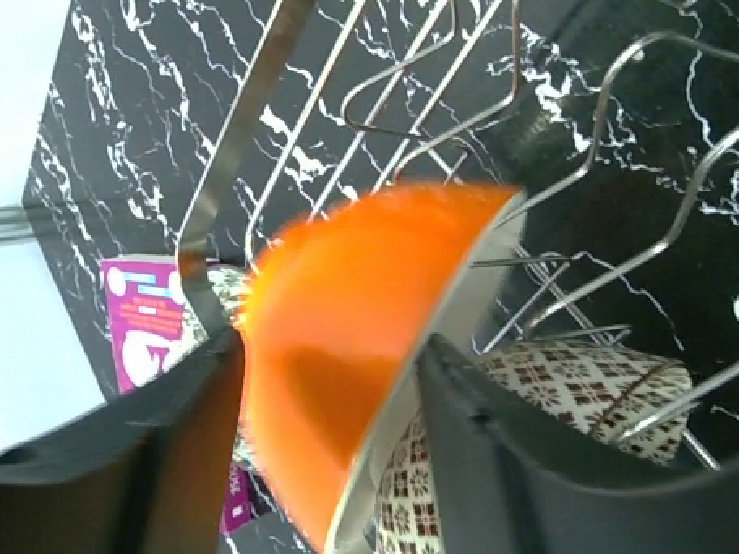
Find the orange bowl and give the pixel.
(354, 300)
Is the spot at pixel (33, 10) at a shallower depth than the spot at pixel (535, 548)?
no
